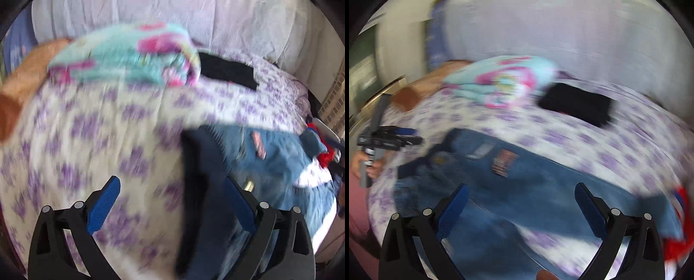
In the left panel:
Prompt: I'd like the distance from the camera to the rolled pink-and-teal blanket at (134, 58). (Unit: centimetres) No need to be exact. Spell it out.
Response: twenty-five centimetres

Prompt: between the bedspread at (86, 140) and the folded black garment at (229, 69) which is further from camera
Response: the folded black garment

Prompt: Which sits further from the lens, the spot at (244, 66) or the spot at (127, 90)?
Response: the spot at (244, 66)

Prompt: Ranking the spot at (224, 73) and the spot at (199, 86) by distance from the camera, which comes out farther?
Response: the spot at (224, 73)

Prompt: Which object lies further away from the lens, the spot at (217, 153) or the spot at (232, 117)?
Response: the spot at (232, 117)

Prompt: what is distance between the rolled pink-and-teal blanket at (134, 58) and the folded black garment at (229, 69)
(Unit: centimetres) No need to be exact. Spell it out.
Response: thirty-five centimetres

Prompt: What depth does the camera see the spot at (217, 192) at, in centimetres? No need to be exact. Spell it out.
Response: fifteen centimetres

